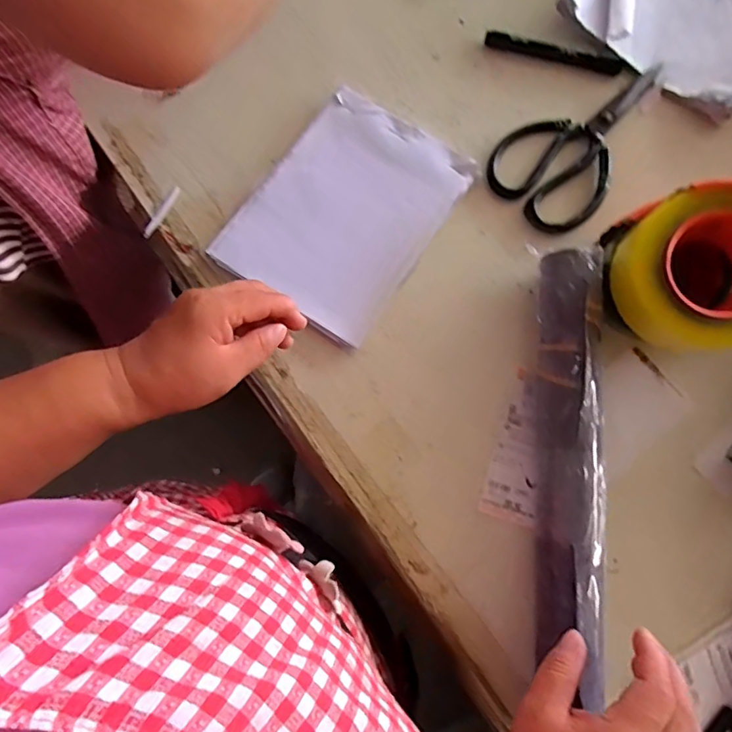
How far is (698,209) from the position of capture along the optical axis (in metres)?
0.387

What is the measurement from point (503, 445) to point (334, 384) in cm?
15.4

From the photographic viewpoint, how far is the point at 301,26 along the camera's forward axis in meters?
0.507

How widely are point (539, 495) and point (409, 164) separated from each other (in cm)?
31.6

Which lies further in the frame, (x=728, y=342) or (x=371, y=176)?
(x=371, y=176)

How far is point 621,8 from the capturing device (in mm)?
522

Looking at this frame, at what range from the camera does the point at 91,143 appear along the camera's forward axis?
0.492 meters

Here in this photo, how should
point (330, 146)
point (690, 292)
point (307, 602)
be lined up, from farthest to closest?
1. point (330, 146)
2. point (690, 292)
3. point (307, 602)

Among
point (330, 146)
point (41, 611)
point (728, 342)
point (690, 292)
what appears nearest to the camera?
point (41, 611)

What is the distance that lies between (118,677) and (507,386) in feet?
1.188

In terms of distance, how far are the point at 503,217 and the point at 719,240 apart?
0.176m

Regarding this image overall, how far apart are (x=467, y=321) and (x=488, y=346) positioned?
29 millimetres

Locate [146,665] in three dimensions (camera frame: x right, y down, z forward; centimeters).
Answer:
(-7.9, 10.9, 19.1)

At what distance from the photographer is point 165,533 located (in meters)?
0.250

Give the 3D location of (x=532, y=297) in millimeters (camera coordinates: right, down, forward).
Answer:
(152, -62, 481)

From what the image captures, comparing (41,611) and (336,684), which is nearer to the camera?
(41,611)

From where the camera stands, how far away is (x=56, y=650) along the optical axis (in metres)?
0.179

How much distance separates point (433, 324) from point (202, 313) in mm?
215

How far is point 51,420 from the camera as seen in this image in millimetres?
309

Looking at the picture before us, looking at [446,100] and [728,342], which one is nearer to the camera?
[728,342]

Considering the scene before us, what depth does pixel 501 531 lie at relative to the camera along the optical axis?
43.8cm

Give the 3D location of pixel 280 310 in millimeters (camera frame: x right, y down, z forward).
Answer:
(-59, -38, 366)

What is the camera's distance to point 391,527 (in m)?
0.438
